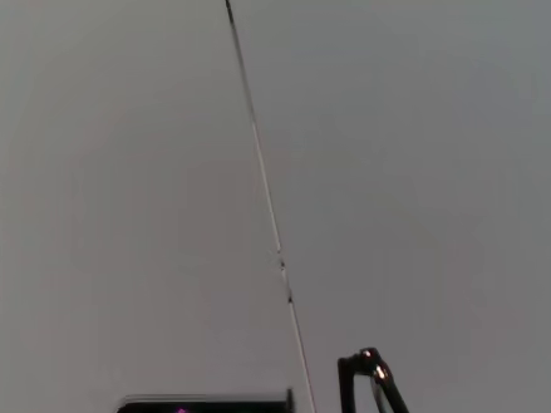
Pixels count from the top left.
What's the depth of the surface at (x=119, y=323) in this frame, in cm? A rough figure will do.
76 centimeters

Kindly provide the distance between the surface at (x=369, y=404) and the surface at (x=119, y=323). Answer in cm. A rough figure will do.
27 centimeters

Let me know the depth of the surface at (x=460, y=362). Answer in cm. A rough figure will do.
78 centimeters

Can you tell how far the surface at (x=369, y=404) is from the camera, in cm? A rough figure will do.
77 centimeters

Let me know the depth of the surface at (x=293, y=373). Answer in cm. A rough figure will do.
77 centimeters

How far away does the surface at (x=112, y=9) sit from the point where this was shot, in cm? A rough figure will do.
80 centimeters

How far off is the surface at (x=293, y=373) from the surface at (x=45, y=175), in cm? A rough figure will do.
32 centimeters

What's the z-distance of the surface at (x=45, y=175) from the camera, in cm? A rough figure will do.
78 centimeters

